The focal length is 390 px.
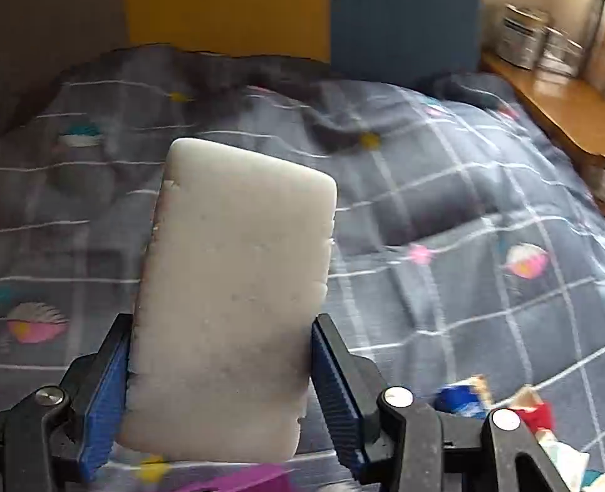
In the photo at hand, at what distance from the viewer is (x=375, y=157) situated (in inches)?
22.08

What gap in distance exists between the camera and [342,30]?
2.169 feet

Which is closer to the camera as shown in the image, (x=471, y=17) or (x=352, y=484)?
(x=352, y=484)

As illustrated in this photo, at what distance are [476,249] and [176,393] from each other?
43.9 centimetres

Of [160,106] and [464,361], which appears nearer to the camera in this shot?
[464,361]

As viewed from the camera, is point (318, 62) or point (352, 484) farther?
point (318, 62)

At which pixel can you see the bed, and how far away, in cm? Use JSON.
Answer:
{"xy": [513, 233], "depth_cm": 47.2}

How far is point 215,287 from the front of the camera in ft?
0.351

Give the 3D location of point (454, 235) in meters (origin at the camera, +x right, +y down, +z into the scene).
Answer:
(0.200, -0.011, 0.476)

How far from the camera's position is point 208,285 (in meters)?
0.107

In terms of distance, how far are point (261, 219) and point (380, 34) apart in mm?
718

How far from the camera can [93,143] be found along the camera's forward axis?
47.6 cm

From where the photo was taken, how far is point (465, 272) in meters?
0.441

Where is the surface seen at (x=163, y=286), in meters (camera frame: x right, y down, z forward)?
(-0.039, 0.012, 0.103)

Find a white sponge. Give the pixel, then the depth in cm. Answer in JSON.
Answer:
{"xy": [237, 283], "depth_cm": 10.9}

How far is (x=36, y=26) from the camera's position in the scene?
0.528 metres

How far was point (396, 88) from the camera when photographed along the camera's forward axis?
65.6 cm

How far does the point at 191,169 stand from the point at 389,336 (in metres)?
0.339

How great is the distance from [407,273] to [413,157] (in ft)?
0.608
